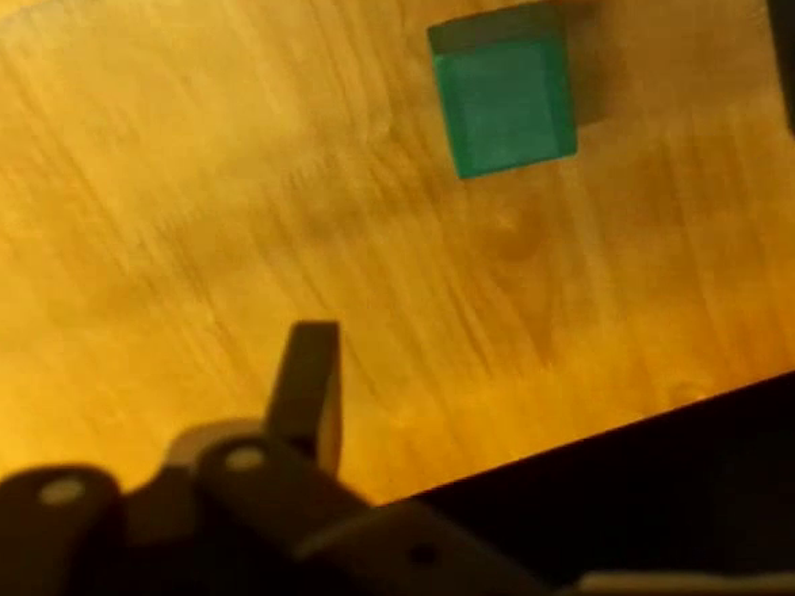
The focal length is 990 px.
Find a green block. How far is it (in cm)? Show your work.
Position in the image: (501, 65)
Edge pixels: (491, 13), (522, 165)
Apparent size = sqrt((522 - 491)^2 + (165 - 13)^2) = 155 px
Real size: about 4.8 cm
Depth = focal length * real size / apparent size = 990 * 4.8 / 155 = 30.7 cm
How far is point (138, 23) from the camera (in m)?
0.318
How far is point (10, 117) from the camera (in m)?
0.330
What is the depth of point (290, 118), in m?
0.338
